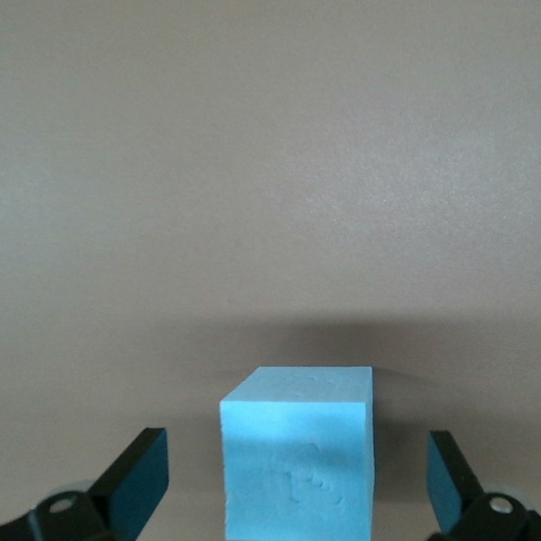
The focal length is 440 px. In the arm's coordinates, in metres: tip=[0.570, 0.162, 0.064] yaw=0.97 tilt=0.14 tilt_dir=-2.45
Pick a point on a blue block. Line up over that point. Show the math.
Blue block: at (297, 456)
Spot straight below the gripper: (299, 439)
Offset right in the picture ≈ 0.001 m
Offset up in the picture ≈ -0.004 m
Picture right, in the arm's axes = (cos(yaw), sin(yaw)) = (cos(0.97), sin(0.97)) = (0.565, 0.825)
Picture up, in the arm's axes = (-sin(yaw), cos(yaw)) = (-0.825, 0.565)
Move = offset right · picture right + offset up · picture up = 0.001 · (0.565, 0.825) + (-0.004) · (-0.825, 0.565) = (0.004, -0.001) m
Target = tip + move = (0.570, 0.162) + (0.004, -0.001) = (0.574, 0.161) m
Length of the move = √(0.004² + (-0.001)²) = 0.004 m
Lined up before moving (within 0.02 m)? 0.004 < 0.02, so yes
